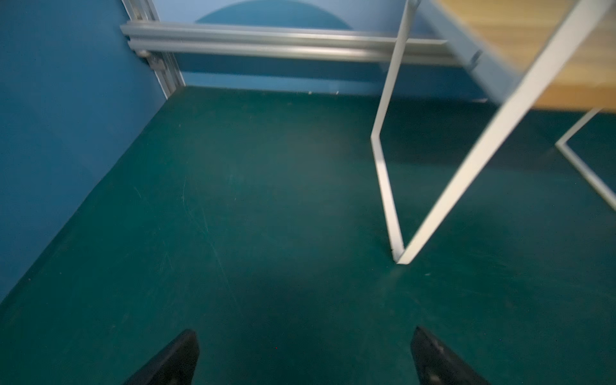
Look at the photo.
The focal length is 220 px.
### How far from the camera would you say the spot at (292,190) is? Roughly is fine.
approximately 27 cm

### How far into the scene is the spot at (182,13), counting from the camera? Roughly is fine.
approximately 37 cm

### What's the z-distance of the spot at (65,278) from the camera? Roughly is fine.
approximately 20 cm

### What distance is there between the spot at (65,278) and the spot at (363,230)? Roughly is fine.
approximately 29 cm

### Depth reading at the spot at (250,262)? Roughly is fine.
approximately 21 cm

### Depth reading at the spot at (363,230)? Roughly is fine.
approximately 23 cm

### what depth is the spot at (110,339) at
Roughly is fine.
approximately 18 cm

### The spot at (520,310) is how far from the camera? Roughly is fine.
approximately 19 cm

